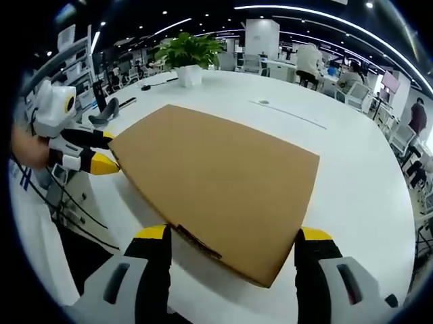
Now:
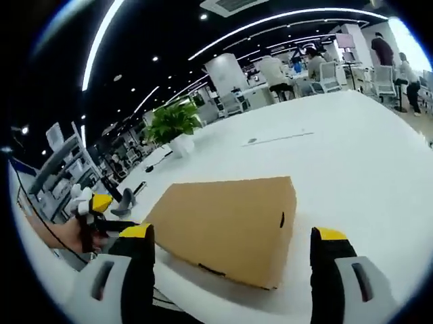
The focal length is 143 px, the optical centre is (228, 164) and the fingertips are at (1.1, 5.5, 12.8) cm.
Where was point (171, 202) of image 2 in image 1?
[159, 123]
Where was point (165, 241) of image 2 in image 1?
[134, 171]
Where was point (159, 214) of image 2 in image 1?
[139, 132]
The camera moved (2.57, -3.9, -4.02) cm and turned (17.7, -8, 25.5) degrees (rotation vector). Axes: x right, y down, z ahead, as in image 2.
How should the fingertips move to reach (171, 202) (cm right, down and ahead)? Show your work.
Match in image 1: (159, 123)
Lens distortion: too large to triangulate
Estimated depth ≈ 28.7 cm
Right of the camera ≈ -12.4 cm
Down from the camera ≈ 8.3 cm
Offset = (right, down, depth) − fingertips = (-12.4, 8.3, 28.7) − (1.1, 5.5, 12.8) = (-13.5, 2.8, 15.9) cm
Between the fingers? no
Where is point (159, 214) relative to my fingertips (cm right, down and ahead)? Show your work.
Match in image 1: (139, 132)
Lens distortion: too large to triangulate
Estimated depth ≈ 26.8 cm
Right of the camera ≈ -14.8 cm
Down from the camera ≈ 10.6 cm
Offset = (right, down, depth) − fingertips = (-14.8, 10.6, 26.8) − (1.1, 5.5, 12.8) = (-15.9, 5.1, 14.0) cm
Between the fingers? no
